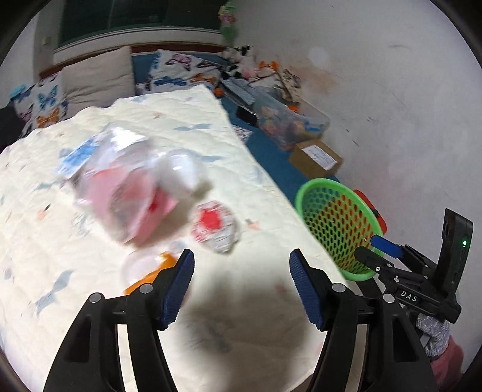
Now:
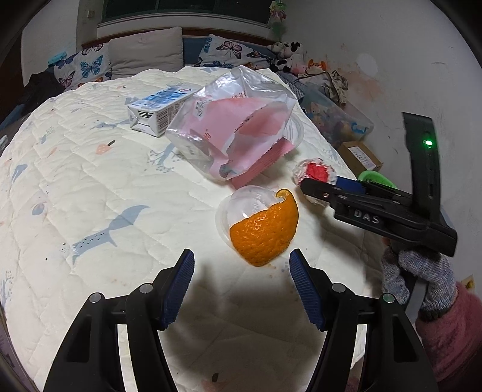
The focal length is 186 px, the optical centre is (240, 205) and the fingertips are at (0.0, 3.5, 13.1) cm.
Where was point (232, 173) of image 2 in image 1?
[128, 236]
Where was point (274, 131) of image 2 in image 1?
[146, 195]
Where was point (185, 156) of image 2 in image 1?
[96, 218]
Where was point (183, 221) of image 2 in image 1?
[98, 282]
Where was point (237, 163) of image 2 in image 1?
[130, 226]
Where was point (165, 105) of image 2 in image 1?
[77, 169]
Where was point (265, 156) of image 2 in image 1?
[148, 217]
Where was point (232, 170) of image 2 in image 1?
[127, 233]
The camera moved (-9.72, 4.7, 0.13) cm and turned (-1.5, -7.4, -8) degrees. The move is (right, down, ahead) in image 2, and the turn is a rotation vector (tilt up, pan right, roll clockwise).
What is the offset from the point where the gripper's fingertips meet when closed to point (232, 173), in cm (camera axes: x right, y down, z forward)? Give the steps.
Same point in image 1: (128, 236)
Lens distortion: too large to triangulate
Depth ≈ 18.7 cm
Right of the camera = (x - centre x) * depth / focal length = (232 - 240) * 18.7 / 186 = -0.8 cm
Down from the camera = (y - centre y) * depth / focal length = (173 - 205) * 18.7 / 186 = -3.2 cm
From the fingertips = (right, down, depth) - fingertips = (-0.8, -3.2, 18.7) - (0.0, 3.5, 13.1) = (-0.8, -6.7, 5.6) cm
Between the fingers? no
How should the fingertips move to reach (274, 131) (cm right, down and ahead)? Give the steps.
Same point in image 1: (146, 195)
Lens distortion: too large to triangulate
Depth ≈ 16.3 cm
Right of the camera ≈ 3.2 cm
Down from the camera ≈ -6.9 cm
From the fingertips = (right, down, depth) - fingertips = (3.2, -6.9, 16.3) - (0.0, 3.5, 13.1) = (3.2, -10.4, 3.2) cm
Between the fingers? no
